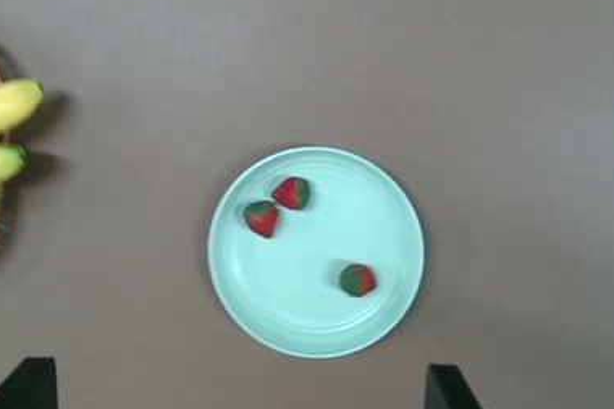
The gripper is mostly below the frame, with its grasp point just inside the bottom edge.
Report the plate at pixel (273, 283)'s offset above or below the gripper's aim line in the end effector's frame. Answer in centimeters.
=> The gripper should go 9.4cm down.
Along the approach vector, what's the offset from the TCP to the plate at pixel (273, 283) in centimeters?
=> I'd say 43.5cm.
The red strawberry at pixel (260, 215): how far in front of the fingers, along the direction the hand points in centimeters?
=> 41.8cm more.
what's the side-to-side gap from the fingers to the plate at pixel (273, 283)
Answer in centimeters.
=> Just about 0.2cm right.
